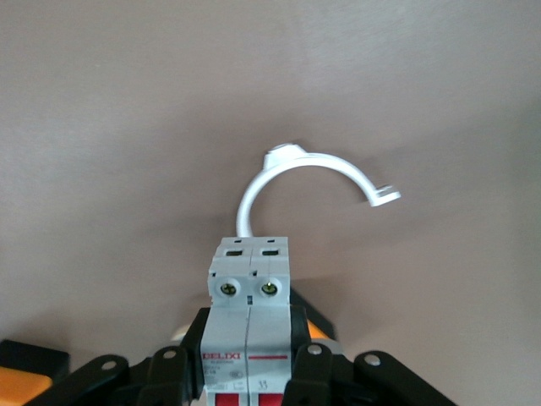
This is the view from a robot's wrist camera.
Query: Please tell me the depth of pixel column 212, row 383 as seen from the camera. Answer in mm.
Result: 133
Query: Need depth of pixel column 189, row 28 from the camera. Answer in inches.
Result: 10
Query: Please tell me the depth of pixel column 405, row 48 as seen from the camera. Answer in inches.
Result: 10
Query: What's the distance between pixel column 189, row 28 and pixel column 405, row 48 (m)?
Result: 0.16
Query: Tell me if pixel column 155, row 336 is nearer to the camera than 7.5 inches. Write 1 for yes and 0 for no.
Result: 0
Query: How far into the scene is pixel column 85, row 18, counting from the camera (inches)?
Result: 10
